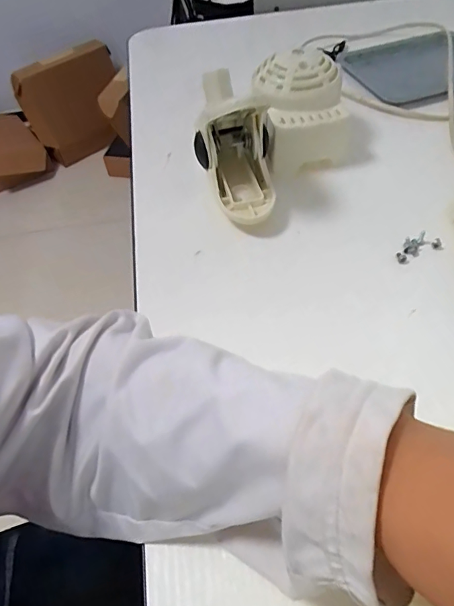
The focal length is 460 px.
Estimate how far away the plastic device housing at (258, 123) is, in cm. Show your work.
Opposite edges: (267, 57), (267, 218)
True span: about 14.4 cm
Apparent span = 218 - 57 = 161 px
Depth = focal length * true span / apparent span = 460 * 14.4 / 161 = 41.1 cm
